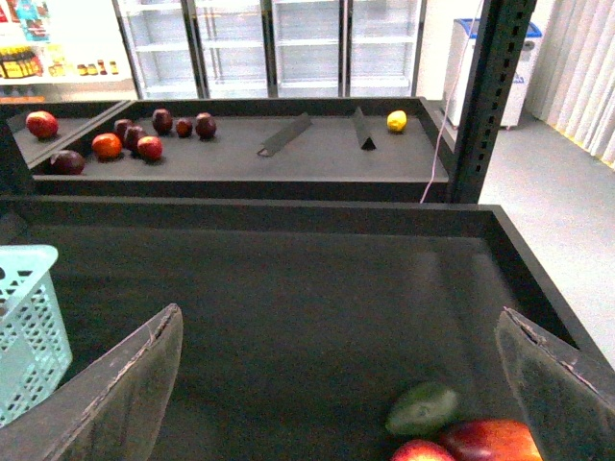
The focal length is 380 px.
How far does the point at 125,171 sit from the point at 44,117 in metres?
0.548

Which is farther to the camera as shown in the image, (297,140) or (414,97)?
(414,97)

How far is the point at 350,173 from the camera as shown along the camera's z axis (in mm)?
1096

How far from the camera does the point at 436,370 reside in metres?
0.561

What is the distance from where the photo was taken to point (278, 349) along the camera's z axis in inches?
23.58

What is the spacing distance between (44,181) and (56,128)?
0.609m

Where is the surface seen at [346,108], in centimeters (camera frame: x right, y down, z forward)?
(15.6, -51.3, 153.9)

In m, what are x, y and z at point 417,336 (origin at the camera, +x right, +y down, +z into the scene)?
(0.178, 0.164, 0.618)

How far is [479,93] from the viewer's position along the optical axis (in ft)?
2.367

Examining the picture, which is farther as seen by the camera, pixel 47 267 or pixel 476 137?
pixel 476 137

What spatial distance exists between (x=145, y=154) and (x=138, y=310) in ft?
2.283

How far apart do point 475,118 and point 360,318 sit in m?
0.451

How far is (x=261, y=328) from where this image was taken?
0.633 m

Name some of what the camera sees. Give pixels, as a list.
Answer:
- smaller red round (422, 451)

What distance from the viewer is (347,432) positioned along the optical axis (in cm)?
48.3

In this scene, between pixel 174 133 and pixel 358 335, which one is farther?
pixel 174 133

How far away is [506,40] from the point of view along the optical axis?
647 mm

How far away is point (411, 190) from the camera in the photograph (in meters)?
0.909
